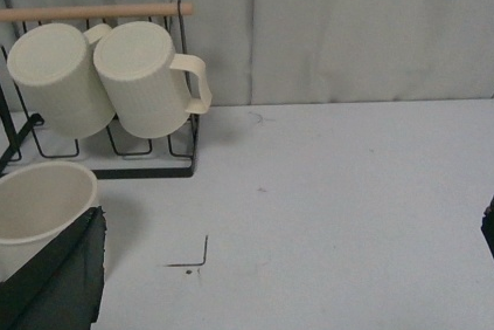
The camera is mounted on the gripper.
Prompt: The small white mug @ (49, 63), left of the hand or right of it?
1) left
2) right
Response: 1) left

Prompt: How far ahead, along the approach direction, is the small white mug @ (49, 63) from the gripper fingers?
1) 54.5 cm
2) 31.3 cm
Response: 2) 31.3 cm

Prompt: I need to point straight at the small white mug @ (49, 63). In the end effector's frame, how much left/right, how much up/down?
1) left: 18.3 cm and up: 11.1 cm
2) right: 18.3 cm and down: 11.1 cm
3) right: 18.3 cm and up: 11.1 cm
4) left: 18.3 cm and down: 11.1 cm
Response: 4) left: 18.3 cm and down: 11.1 cm

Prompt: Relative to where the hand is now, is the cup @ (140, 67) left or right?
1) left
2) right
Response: 1) left

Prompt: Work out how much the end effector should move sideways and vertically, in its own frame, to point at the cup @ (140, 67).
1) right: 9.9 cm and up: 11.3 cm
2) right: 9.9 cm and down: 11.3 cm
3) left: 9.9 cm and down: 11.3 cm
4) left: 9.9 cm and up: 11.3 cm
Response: 3) left: 9.9 cm and down: 11.3 cm

